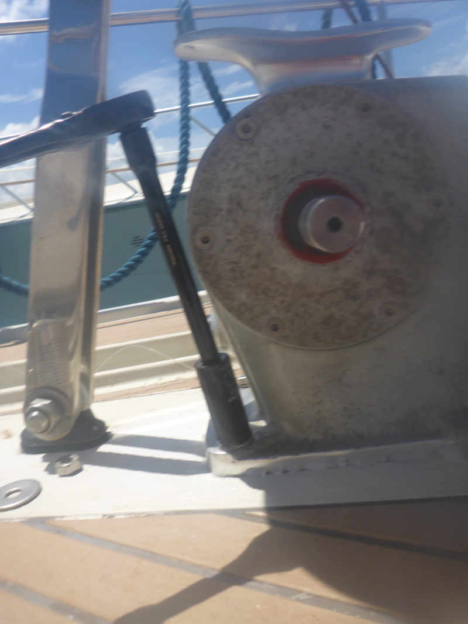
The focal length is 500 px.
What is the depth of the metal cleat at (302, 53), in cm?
30.7
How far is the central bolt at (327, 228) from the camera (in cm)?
26.8
